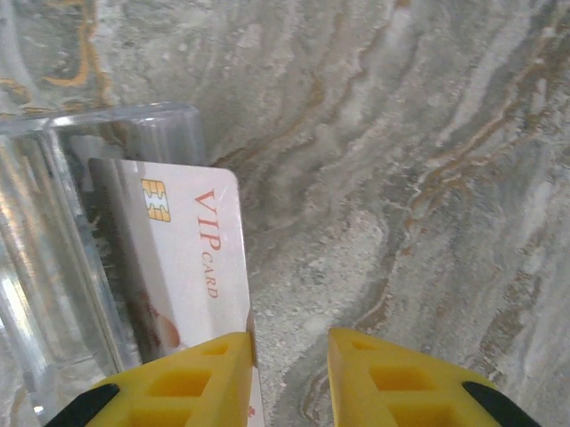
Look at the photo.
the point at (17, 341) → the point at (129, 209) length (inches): 3.4
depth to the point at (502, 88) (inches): 6.4
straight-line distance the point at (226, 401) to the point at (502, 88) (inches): 7.0
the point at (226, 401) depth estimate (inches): 2.4
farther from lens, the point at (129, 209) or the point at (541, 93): point at (541, 93)
